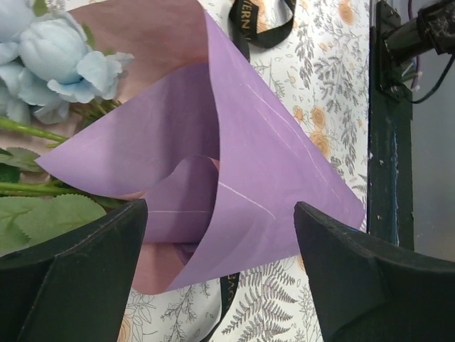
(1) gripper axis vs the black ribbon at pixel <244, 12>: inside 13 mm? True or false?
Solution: false
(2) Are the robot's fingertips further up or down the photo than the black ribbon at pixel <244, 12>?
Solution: The robot's fingertips are further down in the photo.
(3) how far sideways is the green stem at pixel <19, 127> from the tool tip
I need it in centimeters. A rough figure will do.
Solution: 14 cm to the left, more or less.
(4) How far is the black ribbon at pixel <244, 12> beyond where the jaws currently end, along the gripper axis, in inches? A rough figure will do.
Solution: Estimated 10 in.
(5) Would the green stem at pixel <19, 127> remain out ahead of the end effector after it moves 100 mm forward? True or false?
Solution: false
